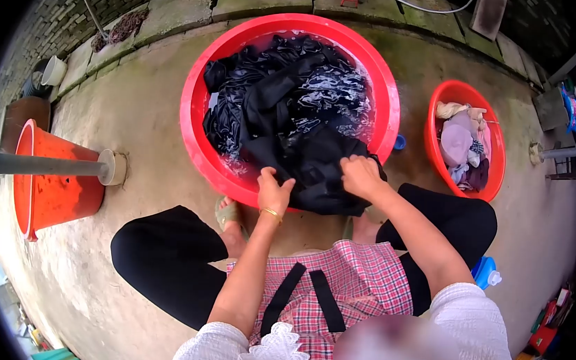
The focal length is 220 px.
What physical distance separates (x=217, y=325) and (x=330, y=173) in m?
0.434

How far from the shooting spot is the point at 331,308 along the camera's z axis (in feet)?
1.115

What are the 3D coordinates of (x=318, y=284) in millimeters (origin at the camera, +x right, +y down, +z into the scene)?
(60, 215, 400)

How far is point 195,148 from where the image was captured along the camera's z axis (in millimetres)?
599

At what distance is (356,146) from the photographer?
0.568 m

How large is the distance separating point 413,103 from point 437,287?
0.813 meters

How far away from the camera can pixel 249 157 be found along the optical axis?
58.7 centimetres

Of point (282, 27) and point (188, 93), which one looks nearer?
point (188, 93)

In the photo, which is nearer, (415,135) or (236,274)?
(236,274)

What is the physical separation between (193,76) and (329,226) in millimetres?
716

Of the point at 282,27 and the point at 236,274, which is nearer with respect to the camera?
the point at 236,274

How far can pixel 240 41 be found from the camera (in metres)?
0.684

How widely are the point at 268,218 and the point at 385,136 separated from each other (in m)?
0.425

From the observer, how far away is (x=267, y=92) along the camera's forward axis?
2.092 feet

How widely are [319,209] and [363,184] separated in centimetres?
12.6

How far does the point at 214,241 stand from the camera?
22.02 inches

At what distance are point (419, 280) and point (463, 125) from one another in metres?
0.731

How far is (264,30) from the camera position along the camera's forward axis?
27.33 inches

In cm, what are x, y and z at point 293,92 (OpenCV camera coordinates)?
(1.5, -29.0, 66.9)

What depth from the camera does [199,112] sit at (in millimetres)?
661

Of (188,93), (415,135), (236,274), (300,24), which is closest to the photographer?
(236,274)

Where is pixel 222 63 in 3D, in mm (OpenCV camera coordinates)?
(-230, -397, 634)

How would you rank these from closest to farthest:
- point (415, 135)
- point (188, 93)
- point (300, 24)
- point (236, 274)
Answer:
point (236, 274)
point (188, 93)
point (300, 24)
point (415, 135)
